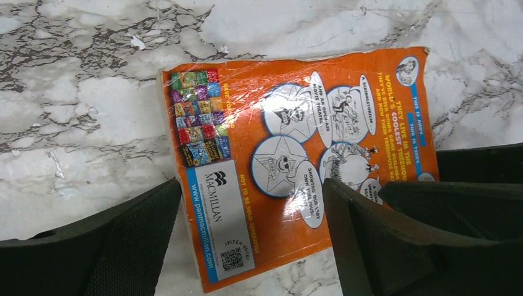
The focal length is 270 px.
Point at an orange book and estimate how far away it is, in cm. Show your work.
Position in the image: (284, 123)
Opposite edges: (291, 60), (329, 246)
Apparent span = √((329 - 291)² + (246 - 60)²) = 190 px
Actual span ≈ 12.5 cm
Depth = focal length · actual span / apparent span = 270 · 12.5 / 190 = 17.8 cm
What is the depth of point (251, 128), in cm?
16.0
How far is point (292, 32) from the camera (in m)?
0.20
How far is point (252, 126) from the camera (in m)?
0.16
